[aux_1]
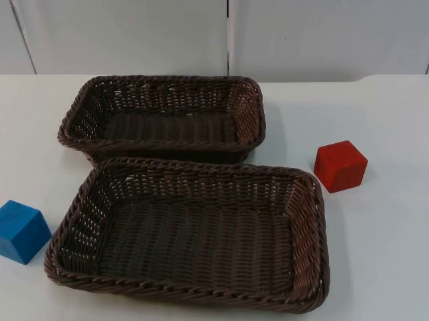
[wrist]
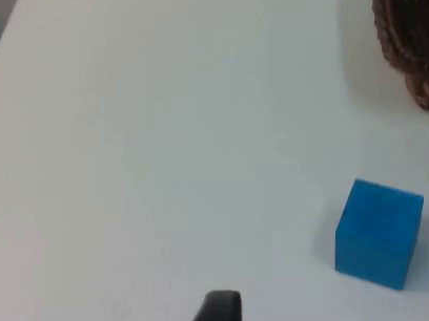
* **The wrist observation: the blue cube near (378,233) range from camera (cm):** 41.4
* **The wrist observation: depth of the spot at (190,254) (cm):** 48.0
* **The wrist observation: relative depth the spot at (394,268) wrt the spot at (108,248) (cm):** -7.3
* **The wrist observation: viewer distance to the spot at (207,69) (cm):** 61.3
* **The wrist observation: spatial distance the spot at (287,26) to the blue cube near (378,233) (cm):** 29.3
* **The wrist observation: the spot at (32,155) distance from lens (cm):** 56.6
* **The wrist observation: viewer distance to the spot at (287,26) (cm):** 64.1
